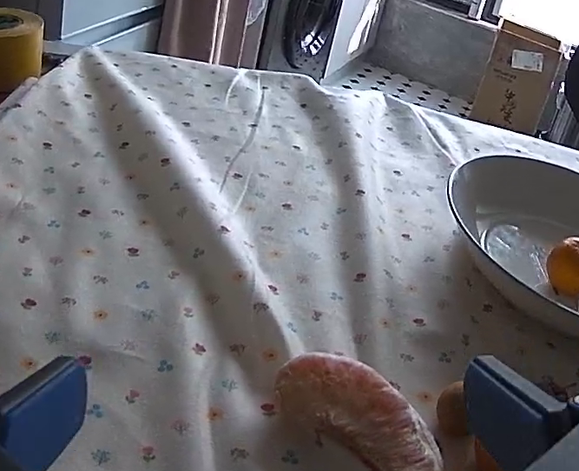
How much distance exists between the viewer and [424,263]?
40.9 cm

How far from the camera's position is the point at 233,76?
0.599m

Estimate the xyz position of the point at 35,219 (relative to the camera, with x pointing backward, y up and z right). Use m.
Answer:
(-0.359, 0.009, -0.149)

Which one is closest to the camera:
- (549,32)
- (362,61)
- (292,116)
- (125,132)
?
(125,132)

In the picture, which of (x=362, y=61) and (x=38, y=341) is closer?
(x=38, y=341)

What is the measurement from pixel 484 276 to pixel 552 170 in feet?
0.508

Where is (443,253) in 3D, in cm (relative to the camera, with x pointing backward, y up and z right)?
(-42.1, -1.2, 10.2)

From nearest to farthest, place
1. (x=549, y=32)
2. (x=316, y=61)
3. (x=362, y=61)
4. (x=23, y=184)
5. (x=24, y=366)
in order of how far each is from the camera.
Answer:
(x=24, y=366) → (x=23, y=184) → (x=316, y=61) → (x=549, y=32) → (x=362, y=61)

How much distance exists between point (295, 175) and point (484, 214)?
14.0 centimetres

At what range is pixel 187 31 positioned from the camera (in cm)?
129.6

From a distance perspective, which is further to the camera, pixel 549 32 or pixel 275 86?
pixel 549 32

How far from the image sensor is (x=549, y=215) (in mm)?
480

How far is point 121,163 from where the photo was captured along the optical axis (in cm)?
43.1

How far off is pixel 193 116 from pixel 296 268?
193 mm

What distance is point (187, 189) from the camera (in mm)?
399

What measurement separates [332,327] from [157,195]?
0.141 metres

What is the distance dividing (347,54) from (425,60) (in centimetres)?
46.5

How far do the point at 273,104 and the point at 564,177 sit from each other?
25.9 centimetres

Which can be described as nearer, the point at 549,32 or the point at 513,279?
the point at 513,279

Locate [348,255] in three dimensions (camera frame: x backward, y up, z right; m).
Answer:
(-0.399, -0.012, 0.036)

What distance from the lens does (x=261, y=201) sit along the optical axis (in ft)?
1.413

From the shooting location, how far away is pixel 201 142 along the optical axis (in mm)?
481

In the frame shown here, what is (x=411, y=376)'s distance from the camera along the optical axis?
32.7 centimetres
